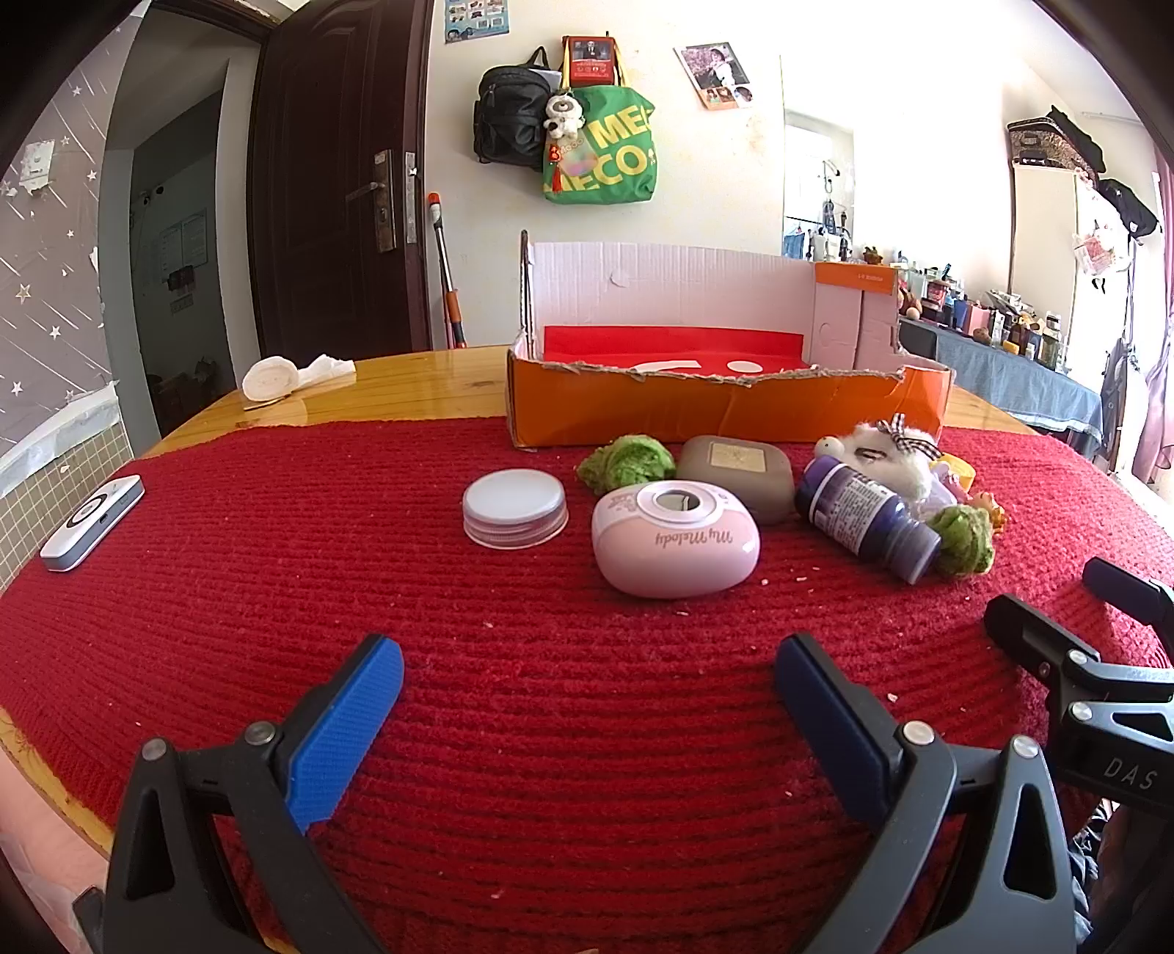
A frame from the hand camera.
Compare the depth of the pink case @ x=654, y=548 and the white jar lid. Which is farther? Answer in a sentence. Between the pink case @ x=654, y=548 and the white jar lid, the one lying at greater depth is the white jar lid.
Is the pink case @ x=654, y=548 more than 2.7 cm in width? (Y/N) Y
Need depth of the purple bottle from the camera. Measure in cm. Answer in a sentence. Measured from the camera, the purple bottle is 13.5 cm away.
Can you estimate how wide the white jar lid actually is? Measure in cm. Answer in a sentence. To fit around the white jar lid, the fingers should spread 3.6 cm.
